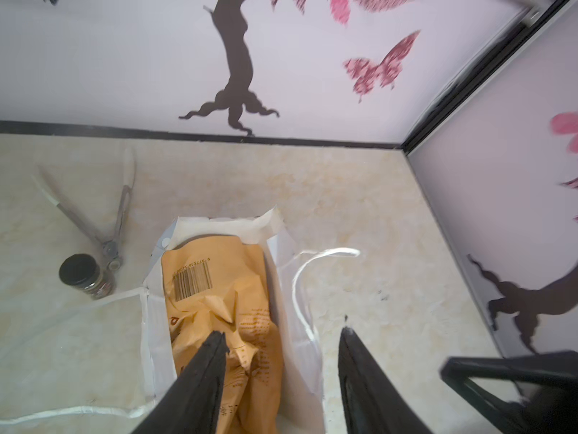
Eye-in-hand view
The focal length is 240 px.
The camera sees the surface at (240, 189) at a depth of 22.4 in.
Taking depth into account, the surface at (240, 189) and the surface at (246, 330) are 13.3 in apart.
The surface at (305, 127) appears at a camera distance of 27.8 in.
